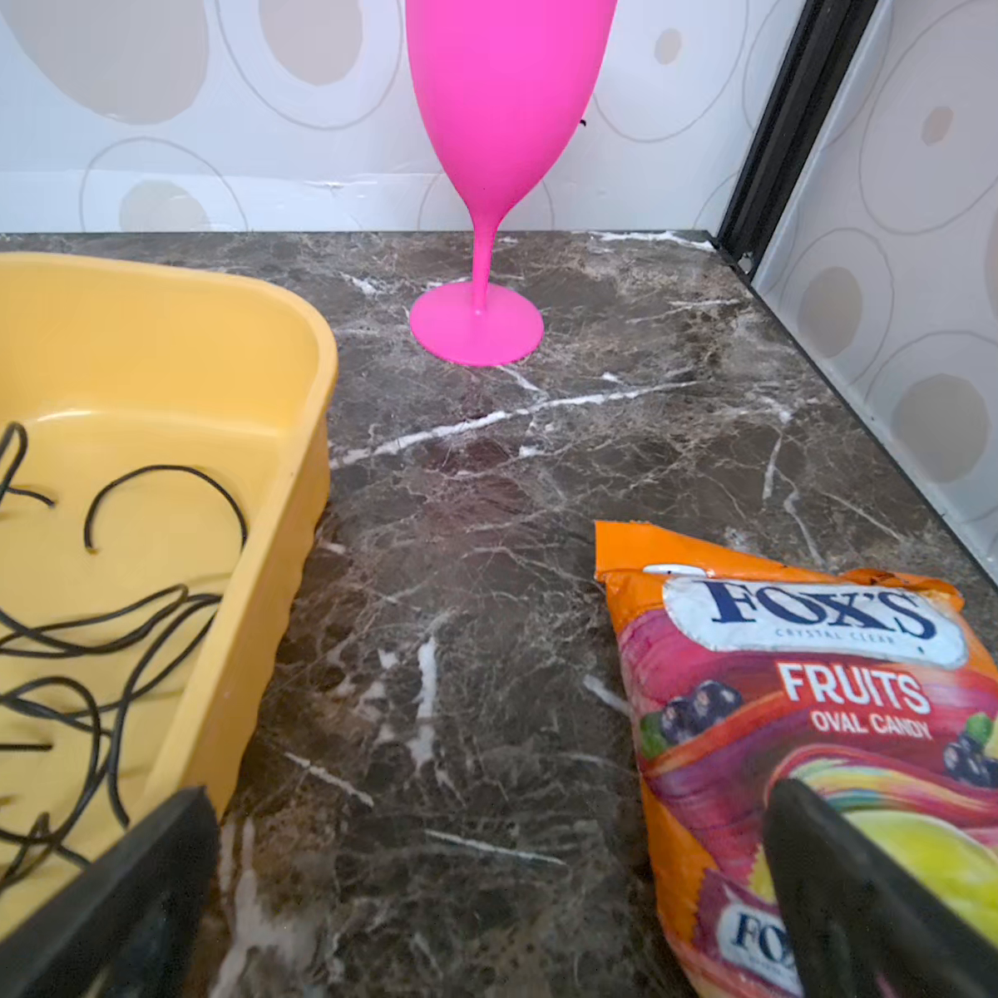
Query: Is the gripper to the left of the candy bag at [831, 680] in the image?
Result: yes
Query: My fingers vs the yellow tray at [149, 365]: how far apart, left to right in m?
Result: 0.128 left
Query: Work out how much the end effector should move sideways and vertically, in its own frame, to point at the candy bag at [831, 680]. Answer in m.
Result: 0.099 right, 0.028 down
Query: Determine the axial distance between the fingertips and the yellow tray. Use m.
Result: 0.152
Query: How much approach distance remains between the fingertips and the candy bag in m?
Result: 0.057
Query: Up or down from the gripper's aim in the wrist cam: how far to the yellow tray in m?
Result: 0.032 up
